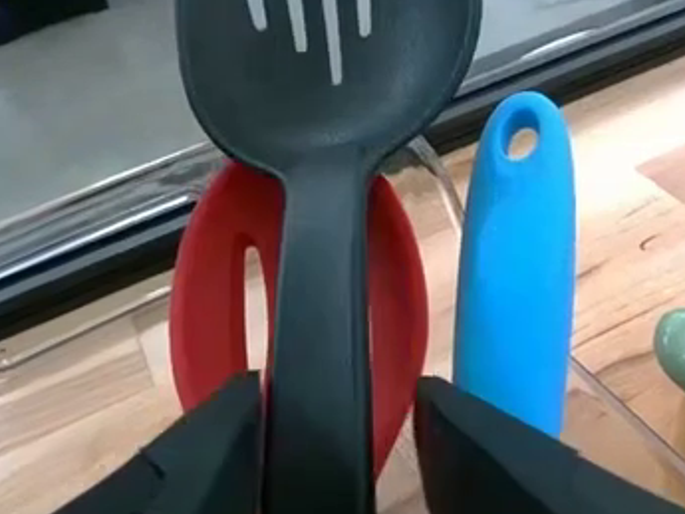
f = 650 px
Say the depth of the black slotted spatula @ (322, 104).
roughly 139 millimeters
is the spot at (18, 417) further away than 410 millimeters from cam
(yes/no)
no
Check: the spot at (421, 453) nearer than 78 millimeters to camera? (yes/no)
no
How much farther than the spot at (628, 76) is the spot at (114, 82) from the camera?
roughly 1672 millimeters
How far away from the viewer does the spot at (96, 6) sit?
roughly 2337 millimeters
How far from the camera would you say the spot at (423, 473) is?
roughly 100 millimeters
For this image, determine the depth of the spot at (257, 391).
roughly 98 millimeters
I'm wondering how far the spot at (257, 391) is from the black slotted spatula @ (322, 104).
roughly 68 millimeters
